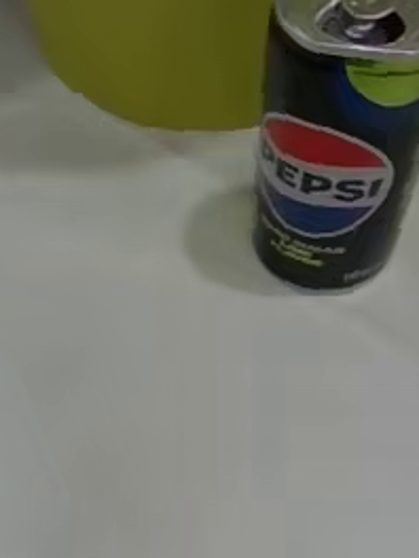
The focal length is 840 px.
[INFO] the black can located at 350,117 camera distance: 0.236 meters.
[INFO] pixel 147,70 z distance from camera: 0.327 meters.
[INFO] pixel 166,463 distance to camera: 0.260 meters.
